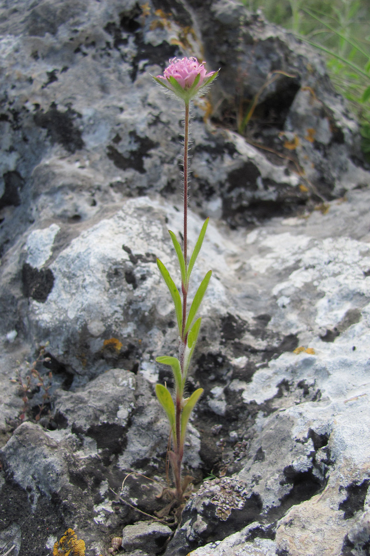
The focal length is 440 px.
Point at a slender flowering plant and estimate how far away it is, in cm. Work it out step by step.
Position in the image: (189, 328)
Endpoints: (180, 501), (186, 58)
Size in pixels = √((186 - 180)² + (501 - 58)²) = 443 px
Physical size ≈ 18.7 cm
Distance from the camera = focal length × physical size / size in pixels = 440 × 18.7 / 443 = 18.6 cm
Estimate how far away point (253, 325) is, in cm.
25.4
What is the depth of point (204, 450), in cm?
21.2
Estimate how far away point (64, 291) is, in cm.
24.4
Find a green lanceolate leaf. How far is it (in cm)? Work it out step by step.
Position in the image: (172, 293)
Endpoints: (158, 258), (180, 334)
Size in pixels = √((180 - 158)² + (334 - 258)²) = 79 px
Physical size ≈ 3.3 cm
Distance from the camera = focal length × physical size / size in pixels = 440 × 3.3 / 79 = 18.4 cm
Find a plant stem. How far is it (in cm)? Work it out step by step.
Position in the image: (184, 311)
Endpoints: (178, 500), (187, 105)
Size in pixels = √((187 - 178)² + (500 - 105)²) = 395 px
Physical size ≈ 17.0 cm
Distance from the camera = focal length × physical size / size in pixels = 440 × 17.0 / 395 = 18.9 cm
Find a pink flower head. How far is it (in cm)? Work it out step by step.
Position in the image: (185, 78)
Endpoints: (153, 78), (216, 76)
Size in pixels = √((216 - 153)² + (78 - 76)²) = 63 px
Physical size ≈ 2.4 cm
Distance from the camera = focal length × physical size / size in pixels = 440 × 2.4 / 63 = 16.8 cm
